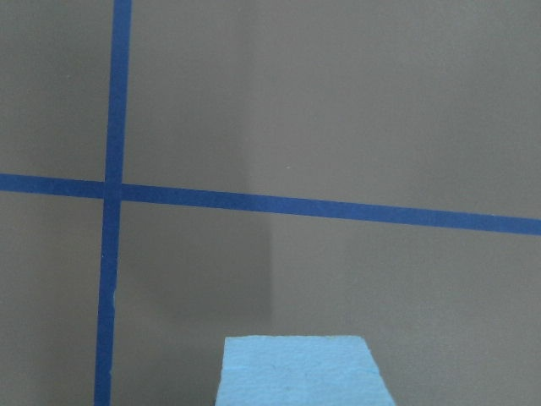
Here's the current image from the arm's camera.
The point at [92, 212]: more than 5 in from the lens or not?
Yep
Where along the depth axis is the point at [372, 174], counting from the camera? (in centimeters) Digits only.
24
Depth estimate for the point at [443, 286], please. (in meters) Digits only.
0.25
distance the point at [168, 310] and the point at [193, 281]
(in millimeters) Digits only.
24
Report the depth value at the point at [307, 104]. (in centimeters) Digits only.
23
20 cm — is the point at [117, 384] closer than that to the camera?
Nope
